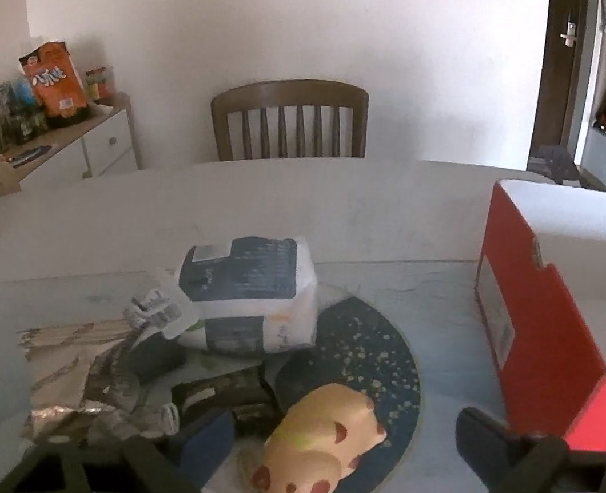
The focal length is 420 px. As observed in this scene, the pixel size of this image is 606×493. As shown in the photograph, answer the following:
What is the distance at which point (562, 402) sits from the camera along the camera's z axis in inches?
6.26

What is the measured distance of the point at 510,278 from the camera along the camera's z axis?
243mm

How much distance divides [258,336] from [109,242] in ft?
0.89

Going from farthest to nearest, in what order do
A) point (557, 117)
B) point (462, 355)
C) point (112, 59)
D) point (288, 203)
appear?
point (557, 117), point (112, 59), point (288, 203), point (462, 355)

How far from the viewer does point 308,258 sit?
0.31m

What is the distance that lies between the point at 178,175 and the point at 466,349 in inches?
18.41

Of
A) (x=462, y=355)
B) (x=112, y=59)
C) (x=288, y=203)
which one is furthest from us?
(x=112, y=59)

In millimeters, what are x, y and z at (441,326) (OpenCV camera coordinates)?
(101, 57, 297)

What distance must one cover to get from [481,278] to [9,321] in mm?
452

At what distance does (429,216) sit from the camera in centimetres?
43.1

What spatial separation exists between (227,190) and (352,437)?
1.281 feet

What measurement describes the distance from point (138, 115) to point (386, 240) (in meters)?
1.36

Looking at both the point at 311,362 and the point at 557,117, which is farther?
the point at 557,117

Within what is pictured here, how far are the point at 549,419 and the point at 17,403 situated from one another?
0.37 metres

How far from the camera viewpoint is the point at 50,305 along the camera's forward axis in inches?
14.86

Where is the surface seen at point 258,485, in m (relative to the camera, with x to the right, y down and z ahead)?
(-0.025, 0.117, 0.188)

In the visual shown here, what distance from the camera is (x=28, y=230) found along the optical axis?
53.6 cm

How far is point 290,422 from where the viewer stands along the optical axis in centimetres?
19.9

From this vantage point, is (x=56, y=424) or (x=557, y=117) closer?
(x=56, y=424)

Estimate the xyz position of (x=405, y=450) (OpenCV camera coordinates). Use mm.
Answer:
(57, 115, 217)

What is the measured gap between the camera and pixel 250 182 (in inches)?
21.22

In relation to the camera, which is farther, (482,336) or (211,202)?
(211,202)

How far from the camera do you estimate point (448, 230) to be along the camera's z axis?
15.96 inches
